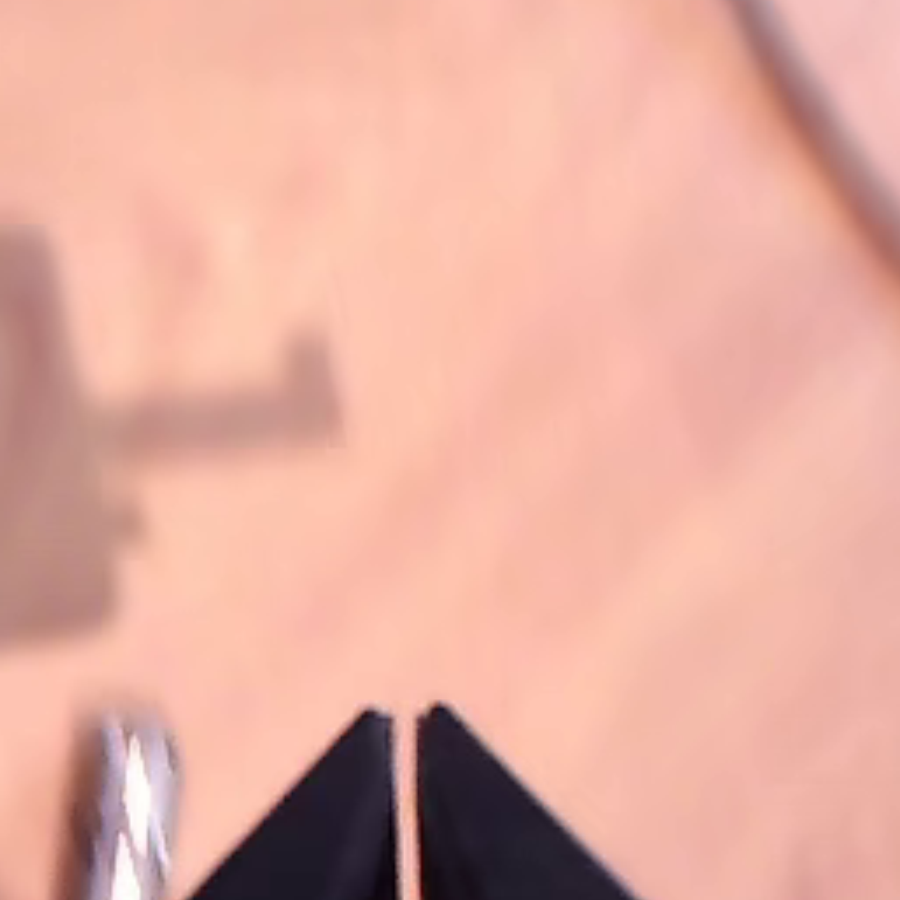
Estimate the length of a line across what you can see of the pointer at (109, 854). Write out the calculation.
Actual size ~ 1.8 cm
Edge pixels: (68, 850), (172, 862)
Size in pixels = sqrt((172 - 68)**2 + (862 - 850)**2) = 105 px
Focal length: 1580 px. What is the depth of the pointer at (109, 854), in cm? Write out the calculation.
Distance from the camera = focal length * actual size / size in pixels = 1580 * 1.8 / 105 = 27.1 cm
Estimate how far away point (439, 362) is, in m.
0.301
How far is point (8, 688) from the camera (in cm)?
27.6
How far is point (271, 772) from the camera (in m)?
0.287
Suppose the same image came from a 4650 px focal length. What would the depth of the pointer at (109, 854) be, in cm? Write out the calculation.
Distance from the camera = focal length * actual size / size in pixels = 4650 * 1.8 / 105 = 79.7 cm
